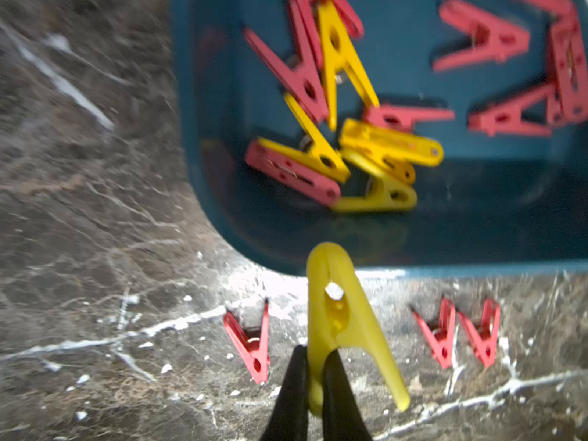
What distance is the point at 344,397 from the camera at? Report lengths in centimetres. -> Around 6.7 cm.
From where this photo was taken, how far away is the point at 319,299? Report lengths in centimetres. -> Looks like 7.5 cm.
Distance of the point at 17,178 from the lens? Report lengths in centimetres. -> Its depth is about 14.8 cm.
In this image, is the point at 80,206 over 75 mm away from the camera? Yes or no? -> Yes.
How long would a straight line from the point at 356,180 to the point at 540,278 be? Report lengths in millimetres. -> 188 mm or so.
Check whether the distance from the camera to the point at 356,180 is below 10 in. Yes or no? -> Yes.
